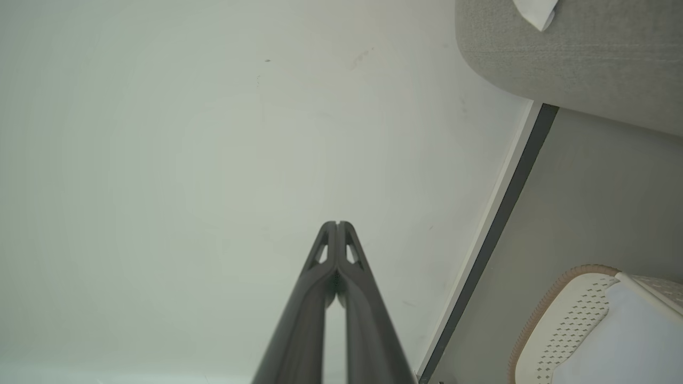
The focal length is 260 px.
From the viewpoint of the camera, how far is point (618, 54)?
0.499 ft

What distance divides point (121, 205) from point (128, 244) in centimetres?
11.2

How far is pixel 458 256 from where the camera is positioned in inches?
28.58

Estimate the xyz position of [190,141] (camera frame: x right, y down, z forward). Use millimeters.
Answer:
(-301, -142, 525)

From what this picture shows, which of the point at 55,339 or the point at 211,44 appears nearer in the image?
the point at 211,44

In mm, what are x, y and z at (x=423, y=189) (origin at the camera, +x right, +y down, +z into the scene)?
(200, -52, 614)

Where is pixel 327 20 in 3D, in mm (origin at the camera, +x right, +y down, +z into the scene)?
(-20, -328, 440)

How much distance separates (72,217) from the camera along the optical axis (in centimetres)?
58.1

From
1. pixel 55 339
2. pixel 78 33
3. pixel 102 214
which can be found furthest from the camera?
pixel 55 339

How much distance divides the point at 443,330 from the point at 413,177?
0.586 m

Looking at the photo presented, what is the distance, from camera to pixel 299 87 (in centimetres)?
49.0

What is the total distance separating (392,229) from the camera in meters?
0.665

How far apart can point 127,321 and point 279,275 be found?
506 mm

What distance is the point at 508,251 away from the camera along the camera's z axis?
2.168ft

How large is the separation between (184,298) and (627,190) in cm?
101.7

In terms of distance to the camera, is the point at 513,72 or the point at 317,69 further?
the point at 317,69

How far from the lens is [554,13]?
18.1cm

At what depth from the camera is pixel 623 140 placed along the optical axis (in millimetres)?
408

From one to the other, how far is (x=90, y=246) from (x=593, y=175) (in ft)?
3.639

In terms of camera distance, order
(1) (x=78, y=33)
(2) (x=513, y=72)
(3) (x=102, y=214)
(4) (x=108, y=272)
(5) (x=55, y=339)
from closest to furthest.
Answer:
(2) (x=513, y=72) < (1) (x=78, y=33) < (3) (x=102, y=214) < (4) (x=108, y=272) < (5) (x=55, y=339)

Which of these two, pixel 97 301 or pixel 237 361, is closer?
pixel 97 301

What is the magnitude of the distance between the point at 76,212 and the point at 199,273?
30.6cm

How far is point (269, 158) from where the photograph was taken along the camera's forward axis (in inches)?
21.83
